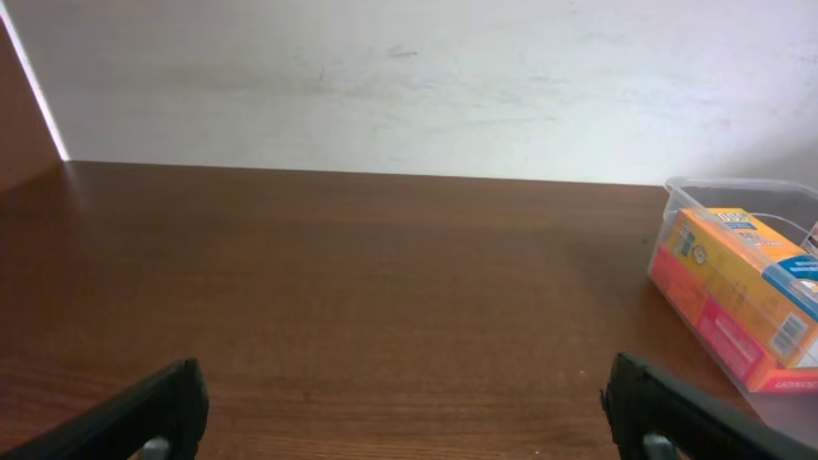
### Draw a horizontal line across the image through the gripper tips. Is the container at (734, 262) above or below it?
The container at (734, 262) appears above the gripper tips in the image.

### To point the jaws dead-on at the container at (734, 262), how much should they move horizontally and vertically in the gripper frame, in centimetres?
The gripper should go 24.4 centimetres right and 8.5 centimetres down.

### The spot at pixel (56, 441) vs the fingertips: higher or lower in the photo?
In the photo, the spot at pixel (56, 441) appears lower than the fingertips.

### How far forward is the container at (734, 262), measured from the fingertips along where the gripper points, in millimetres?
It's 196 millimetres.

